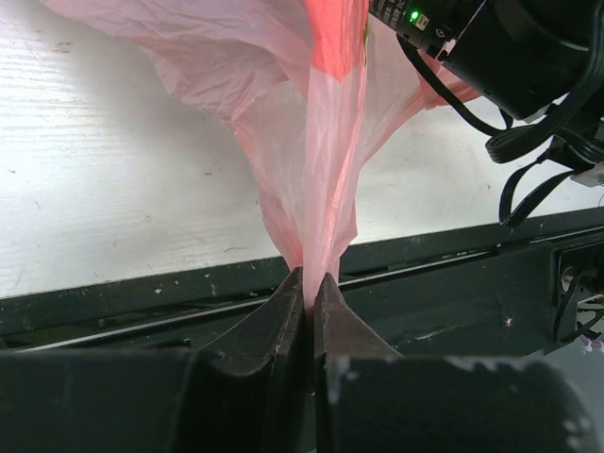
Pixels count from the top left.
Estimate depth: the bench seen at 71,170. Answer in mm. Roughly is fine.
I'd estimate 247 millimetres.

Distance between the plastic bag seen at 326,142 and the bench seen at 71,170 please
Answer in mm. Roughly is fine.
195 millimetres

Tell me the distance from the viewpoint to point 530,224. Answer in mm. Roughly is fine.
The camera is 436 millimetres from point 530,224.

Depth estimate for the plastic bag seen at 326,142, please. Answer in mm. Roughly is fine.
114 millimetres, roughly.

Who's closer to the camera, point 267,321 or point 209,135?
Point 267,321, it seems.

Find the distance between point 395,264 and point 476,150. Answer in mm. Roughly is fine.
That's roughly 137 millimetres.

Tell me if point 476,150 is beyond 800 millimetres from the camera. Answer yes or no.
No.

